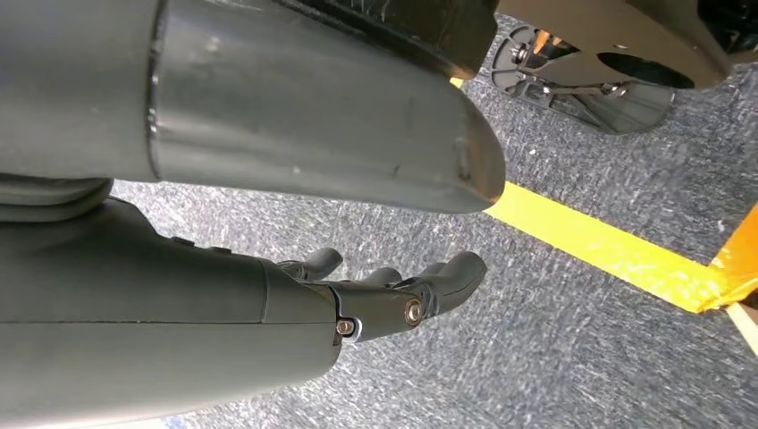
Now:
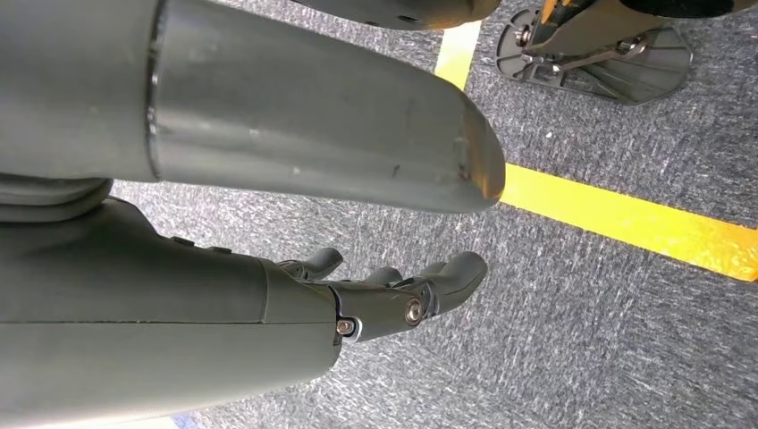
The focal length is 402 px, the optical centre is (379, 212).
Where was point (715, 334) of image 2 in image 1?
[658, 358]
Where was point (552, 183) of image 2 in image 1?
[530, 199]
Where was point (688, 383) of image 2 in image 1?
[628, 399]
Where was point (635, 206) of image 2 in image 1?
[603, 230]
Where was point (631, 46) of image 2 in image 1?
[613, 88]
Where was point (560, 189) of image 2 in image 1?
[536, 205]
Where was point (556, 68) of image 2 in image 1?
[546, 90]
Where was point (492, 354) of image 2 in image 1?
[454, 353]
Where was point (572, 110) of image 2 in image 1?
[557, 131]
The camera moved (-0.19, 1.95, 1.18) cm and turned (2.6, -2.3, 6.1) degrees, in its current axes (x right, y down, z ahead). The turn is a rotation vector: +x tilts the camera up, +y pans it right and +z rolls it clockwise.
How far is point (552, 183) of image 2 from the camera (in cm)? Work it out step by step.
Match in image 1: (530, 199)
Lens distortion: small
With the camera's turn undone = (530, 199) rotated by (-2.6, 2.3, -6.1) degrees = (547, 200)
Shift in y = 200 - 183 = 17 px
Pixels from centre = 200 - 212 = -12 px
Depth = (focal length * move down - pixels from centre * move ahead) / shift = (402 * 1.95 - (-12) * 1.18) / 17 = (783.9 - (-14.16)) / 17 = 798.06 / 17 = 46.9 cm
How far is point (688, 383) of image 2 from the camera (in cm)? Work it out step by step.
Match in image 1: (628, 399)
Lens distortion: small
With the camera's turn undone = (628, 399) rotated by (-2.6, 2.3, -6.1) degrees = (677, 397)
Shift in y = 397 - 383 = 14 px
Pixels from centre = 397 - 212 = 185 px
Depth = (focal length * move down - pixels from centre * move ahead) / shift = (402 * 1.95 - 185 * 1.18) / 14 = (783.9 - 218.3) / 14 = 565.6 / 14 = 40.4 cm
